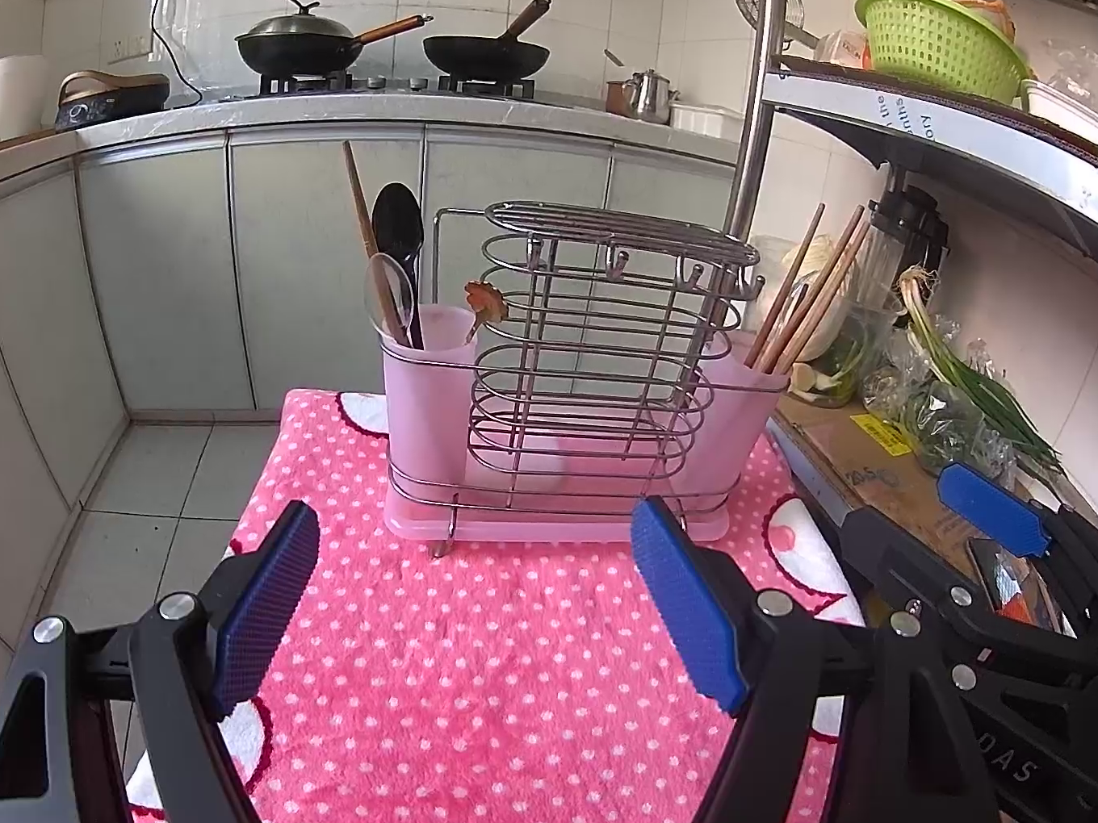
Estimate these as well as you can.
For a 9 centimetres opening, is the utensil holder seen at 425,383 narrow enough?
Yes.
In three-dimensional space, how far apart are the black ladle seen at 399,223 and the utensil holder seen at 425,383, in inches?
3.9 inches or so.
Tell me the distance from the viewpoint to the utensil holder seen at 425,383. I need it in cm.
I'd estimate 28.5 centimetres.
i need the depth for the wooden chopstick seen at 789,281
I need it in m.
Its depth is about 0.297 metres.
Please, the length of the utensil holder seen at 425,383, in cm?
13.5 centimetres end to end.
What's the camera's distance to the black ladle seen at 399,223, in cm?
29.2 centimetres from the camera.
